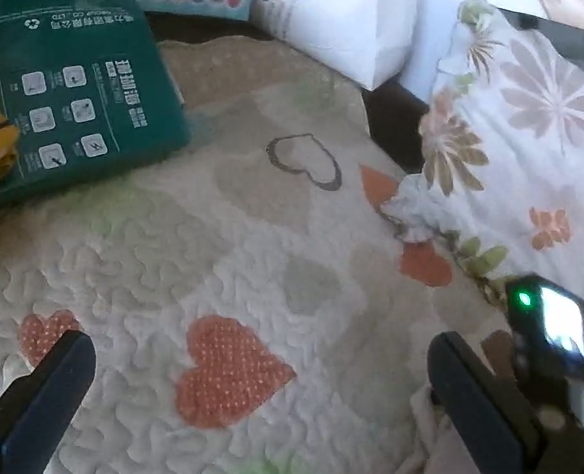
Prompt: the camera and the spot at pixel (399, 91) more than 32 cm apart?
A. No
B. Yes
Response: B

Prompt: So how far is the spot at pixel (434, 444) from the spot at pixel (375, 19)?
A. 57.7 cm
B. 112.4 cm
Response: A

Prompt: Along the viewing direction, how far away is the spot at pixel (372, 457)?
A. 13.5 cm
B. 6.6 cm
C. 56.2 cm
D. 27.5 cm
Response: D

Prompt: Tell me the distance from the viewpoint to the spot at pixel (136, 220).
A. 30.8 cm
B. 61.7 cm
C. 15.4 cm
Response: A

